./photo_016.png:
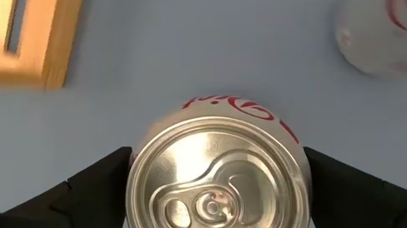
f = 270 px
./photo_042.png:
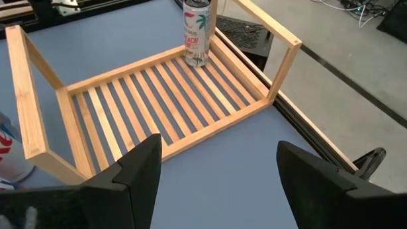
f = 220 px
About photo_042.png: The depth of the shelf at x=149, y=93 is 19 inches.
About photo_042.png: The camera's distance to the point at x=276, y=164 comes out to 16 inches.
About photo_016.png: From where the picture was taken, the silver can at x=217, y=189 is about 3 inches away.
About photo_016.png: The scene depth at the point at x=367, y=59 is 7 inches.
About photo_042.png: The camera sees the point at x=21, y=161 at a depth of 14 inches.
